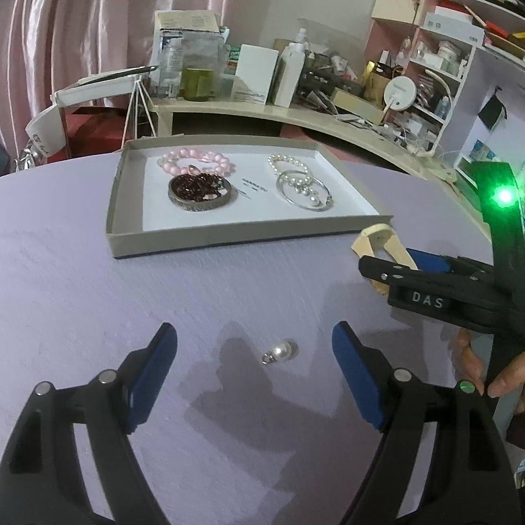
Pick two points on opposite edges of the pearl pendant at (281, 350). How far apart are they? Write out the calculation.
Physical size ≈ 2.0 cm
Opposite edges: (262, 356), (292, 348)
Apparent size = √((292 - 262)² + (356 - 348)²) = 31 px
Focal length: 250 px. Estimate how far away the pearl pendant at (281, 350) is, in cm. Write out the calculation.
Depth = focal length × physical size / apparent size = 250 × 2.0 / 31 = 16.1 cm
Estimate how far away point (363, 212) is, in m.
0.298
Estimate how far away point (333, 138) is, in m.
0.678
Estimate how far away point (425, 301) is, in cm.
12.7
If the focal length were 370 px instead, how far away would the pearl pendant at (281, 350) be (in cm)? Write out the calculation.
Depth = focal length × physical size / apparent size = 370 × 2.0 / 31 = 23.9 cm
